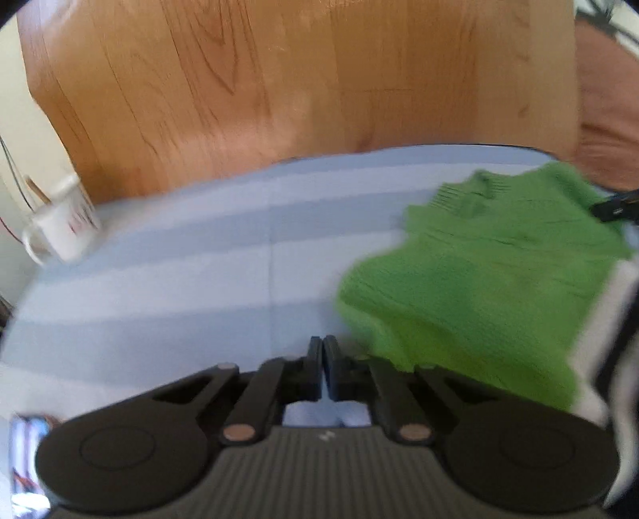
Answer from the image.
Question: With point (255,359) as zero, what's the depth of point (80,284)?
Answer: My estimate is 6.2 cm.

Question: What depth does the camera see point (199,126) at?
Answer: About 30.3 cm.

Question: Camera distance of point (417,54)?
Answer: Estimated at 26.1 cm.

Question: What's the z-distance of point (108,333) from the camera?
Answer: Looks like 17.3 cm.

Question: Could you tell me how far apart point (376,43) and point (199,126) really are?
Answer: 22.6 cm or so.

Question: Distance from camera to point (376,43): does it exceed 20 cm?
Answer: Yes.

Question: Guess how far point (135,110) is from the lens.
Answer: Close to 26.8 cm.

